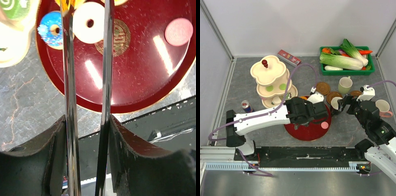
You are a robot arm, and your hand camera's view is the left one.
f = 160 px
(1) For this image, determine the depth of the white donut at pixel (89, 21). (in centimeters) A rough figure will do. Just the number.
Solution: 29
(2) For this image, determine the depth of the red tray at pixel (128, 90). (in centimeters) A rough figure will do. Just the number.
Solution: 33
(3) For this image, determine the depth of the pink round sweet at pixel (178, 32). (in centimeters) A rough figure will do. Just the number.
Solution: 28
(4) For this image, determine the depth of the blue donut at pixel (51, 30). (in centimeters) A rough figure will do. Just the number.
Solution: 30
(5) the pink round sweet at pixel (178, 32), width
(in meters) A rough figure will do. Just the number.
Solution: 0.05
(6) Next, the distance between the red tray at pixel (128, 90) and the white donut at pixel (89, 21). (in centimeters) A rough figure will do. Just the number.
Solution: 15
